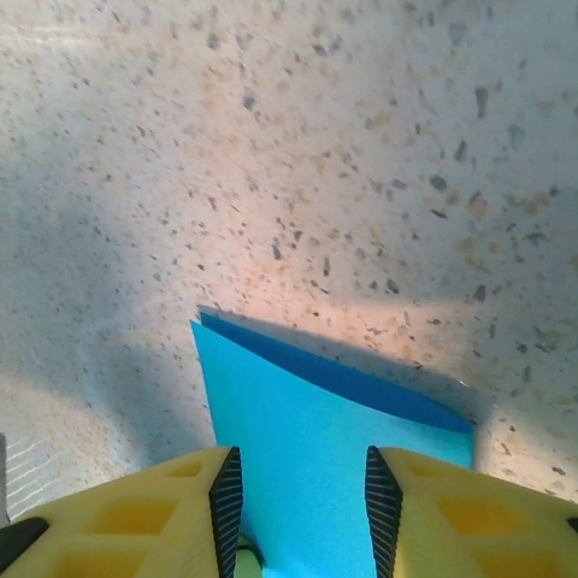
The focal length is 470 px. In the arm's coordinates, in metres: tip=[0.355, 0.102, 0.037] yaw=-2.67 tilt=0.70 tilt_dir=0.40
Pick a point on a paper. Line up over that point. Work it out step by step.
Paper: at (318, 422)
Spot straight below the gripper: (383, 397)
Gap right in the image ≈ -0.020 m
Gap up in the image ≈ -0.018 m
Image right, in the arm's axes = (cos(yaw), sin(yaw)) = (cos(-2.67), sin(-2.67)) = (-0.891, -0.454)
Image up, in the arm's axes = (-sin(yaw), cos(yaw)) = (0.454, -0.891)
Move = gap right · image right + gap up · image up = -0.020 · (-0.891, -0.454) + (-0.018) · (0.454, -0.891) = (0.010, 0.025) m
New position = tip + move = (0.355, 0.102) + (0.010, 0.025) = (0.365, 0.127) m
Length of the move = √(0.010² + 0.025²) = 0.027 m
Lined up before moving (within 0.02 m)? 0.027 ≥ 0.02, so no
